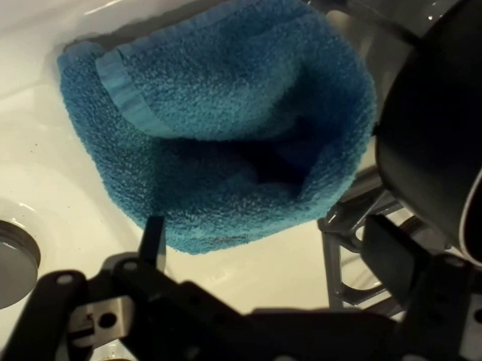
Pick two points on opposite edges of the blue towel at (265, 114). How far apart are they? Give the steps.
Real span ≈ 14.2 cm
Edge pixels: (94, 162), (373, 84)
Span in the image = √((373 − 94)² + (162 − 84)²) = 290 px
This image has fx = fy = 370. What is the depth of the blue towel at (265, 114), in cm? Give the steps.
Depth = focal length × real span ÷ span in the image = 370 × 14.2 ÷ 290 = 18.1 cm
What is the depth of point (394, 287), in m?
0.14
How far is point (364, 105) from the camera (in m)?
0.17
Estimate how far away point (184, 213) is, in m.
0.18
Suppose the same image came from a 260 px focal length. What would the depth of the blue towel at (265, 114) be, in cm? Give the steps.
Depth = focal length × real span ÷ span in the image = 260 × 14.2 ÷ 290 = 12.7 cm
